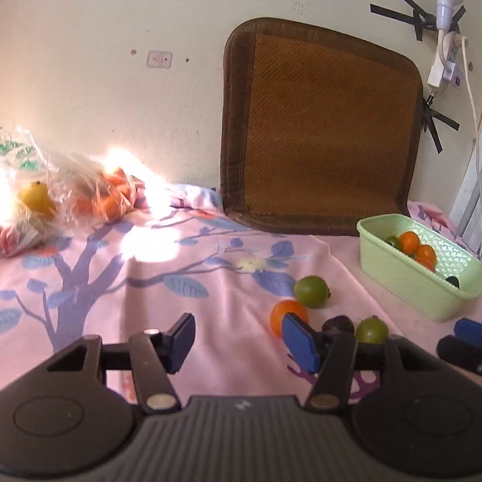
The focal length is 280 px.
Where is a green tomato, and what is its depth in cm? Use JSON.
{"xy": [311, 291], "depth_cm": 23.3}
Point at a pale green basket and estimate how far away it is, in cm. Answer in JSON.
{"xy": [418, 293], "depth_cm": 25.1}
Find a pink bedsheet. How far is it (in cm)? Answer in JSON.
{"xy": [125, 304], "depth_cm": 19.2}
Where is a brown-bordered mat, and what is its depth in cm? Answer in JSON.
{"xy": [322, 130], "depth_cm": 39.6}
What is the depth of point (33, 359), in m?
0.139
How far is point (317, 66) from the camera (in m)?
0.333
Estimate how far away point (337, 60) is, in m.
0.329
